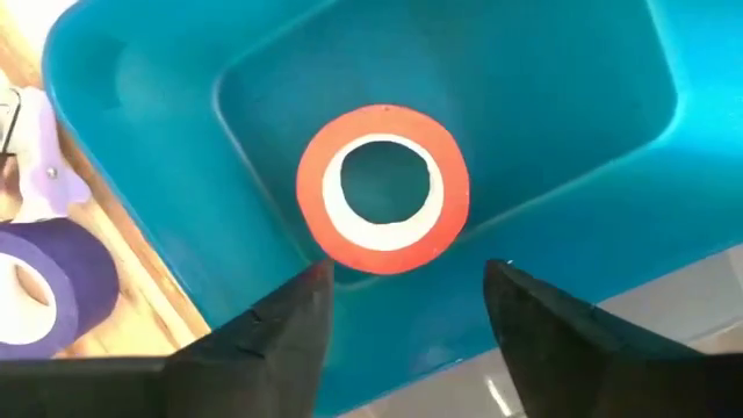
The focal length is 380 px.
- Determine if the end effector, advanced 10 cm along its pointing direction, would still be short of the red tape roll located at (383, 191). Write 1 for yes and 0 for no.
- 0
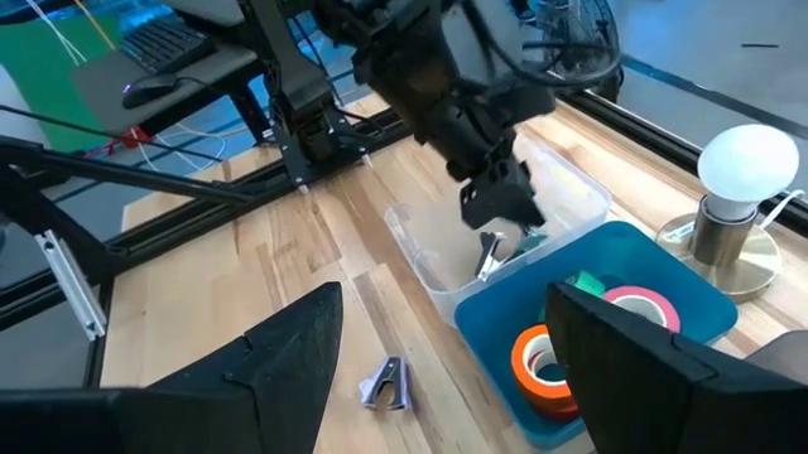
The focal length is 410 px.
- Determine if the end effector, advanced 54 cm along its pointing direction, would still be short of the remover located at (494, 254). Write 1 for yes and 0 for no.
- 0
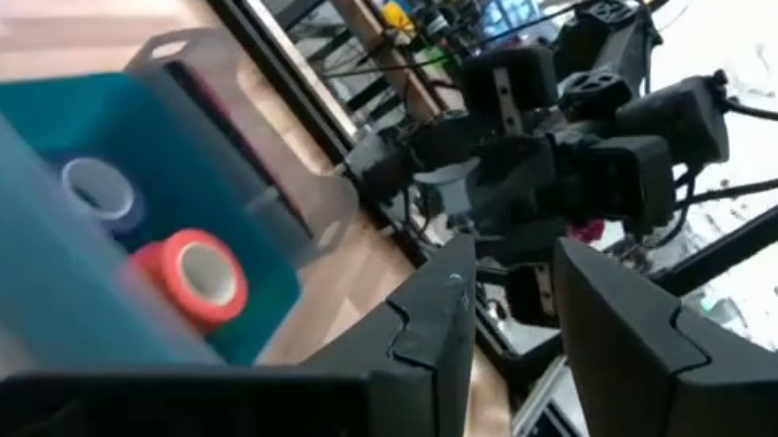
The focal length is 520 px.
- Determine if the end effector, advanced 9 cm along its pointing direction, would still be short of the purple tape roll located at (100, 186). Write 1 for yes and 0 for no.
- 1
